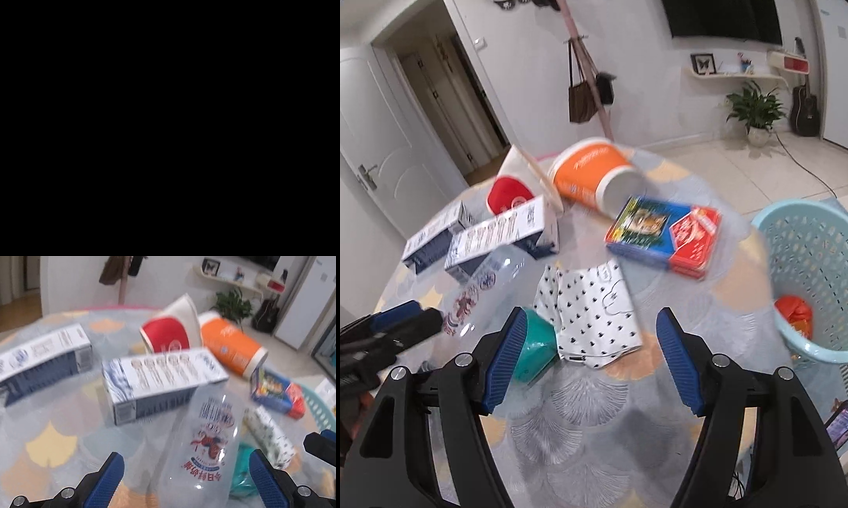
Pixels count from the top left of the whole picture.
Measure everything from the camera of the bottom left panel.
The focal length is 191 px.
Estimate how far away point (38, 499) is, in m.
0.105
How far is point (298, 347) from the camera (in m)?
2.357
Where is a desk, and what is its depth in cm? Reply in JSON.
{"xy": [32, 478], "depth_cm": 11.4}
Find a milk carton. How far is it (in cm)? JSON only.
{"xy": [156, 382], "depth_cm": 17.2}
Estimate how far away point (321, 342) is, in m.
2.356
